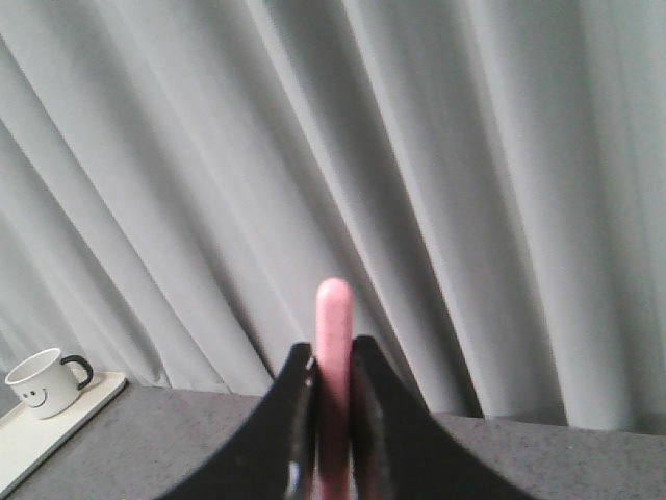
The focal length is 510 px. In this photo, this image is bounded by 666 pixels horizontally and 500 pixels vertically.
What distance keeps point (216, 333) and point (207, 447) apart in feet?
0.47

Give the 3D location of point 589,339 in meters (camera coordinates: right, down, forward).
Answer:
(0.228, 0.089, 0.454)

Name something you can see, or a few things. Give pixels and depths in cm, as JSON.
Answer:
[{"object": "chopstick", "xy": [333, 345], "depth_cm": 10.3}, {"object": "grey curtains", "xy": [468, 188], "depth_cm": 46.0}, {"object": "white mug", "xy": [45, 382], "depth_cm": 86.2}, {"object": "pale tray", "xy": [42, 439], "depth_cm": 82.0}]

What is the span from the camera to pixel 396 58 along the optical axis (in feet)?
1.37

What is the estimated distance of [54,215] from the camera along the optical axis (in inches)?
29.75

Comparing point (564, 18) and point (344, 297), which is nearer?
point (344, 297)

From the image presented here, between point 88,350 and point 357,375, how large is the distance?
37.06 inches

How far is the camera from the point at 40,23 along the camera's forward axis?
0.54 metres

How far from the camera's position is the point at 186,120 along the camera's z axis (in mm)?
527

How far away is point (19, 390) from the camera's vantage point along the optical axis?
0.86m

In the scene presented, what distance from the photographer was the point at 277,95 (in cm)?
50.6

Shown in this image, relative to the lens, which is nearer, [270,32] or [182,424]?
[270,32]

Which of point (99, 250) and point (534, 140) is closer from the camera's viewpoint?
point (534, 140)

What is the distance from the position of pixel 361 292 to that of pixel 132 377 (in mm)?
524

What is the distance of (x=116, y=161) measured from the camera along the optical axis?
0.60 metres

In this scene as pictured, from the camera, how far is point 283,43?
436mm

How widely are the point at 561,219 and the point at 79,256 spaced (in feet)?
2.20

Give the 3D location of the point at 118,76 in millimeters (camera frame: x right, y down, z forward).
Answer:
(-234, -178, 571)
